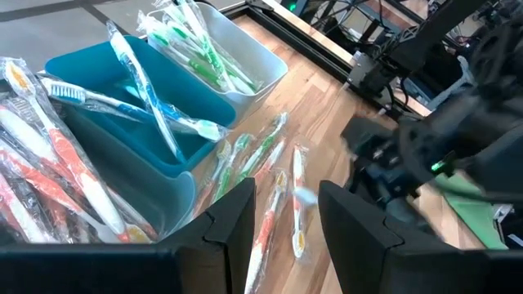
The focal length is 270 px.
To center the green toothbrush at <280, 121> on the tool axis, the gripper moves 1.9cm right and 5.5cm down.
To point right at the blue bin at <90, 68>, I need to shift 22.6cm left and 3.9cm up.
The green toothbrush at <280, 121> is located 35.3cm from the end effector's fingertips.
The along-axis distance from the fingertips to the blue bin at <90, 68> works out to 24.4cm.
